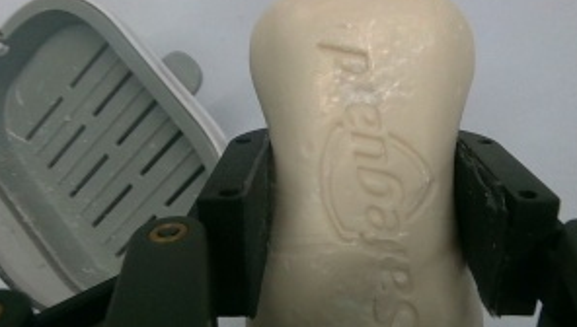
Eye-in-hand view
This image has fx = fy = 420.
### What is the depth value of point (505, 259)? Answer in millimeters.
~68 mm.

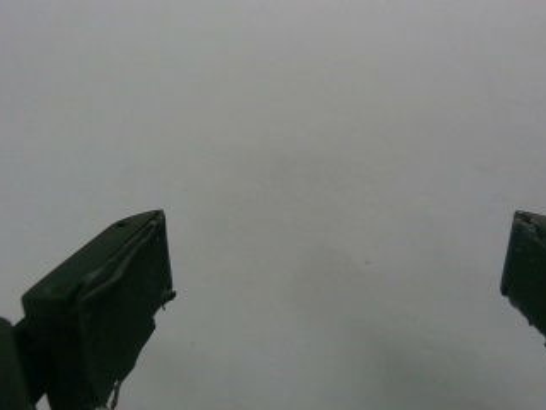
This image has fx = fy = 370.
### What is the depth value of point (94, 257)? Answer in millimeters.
~72 mm.

